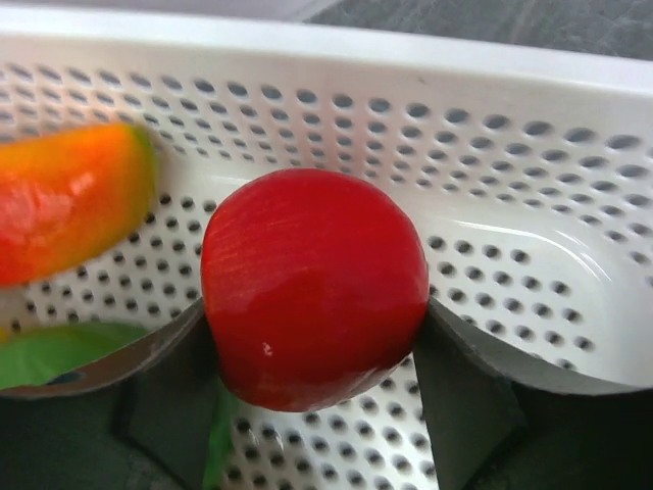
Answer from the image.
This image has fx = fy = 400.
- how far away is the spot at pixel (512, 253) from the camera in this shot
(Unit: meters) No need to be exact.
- 0.17 meters.
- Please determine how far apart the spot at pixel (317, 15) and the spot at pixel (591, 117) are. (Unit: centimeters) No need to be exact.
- 15 centimeters.
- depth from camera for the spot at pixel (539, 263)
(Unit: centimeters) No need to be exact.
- 17 centimeters.
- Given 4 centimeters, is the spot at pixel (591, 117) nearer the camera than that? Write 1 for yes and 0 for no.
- 0
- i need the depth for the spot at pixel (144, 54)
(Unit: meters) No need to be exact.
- 0.12 meters.
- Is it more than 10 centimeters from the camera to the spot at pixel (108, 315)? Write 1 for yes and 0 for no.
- 1
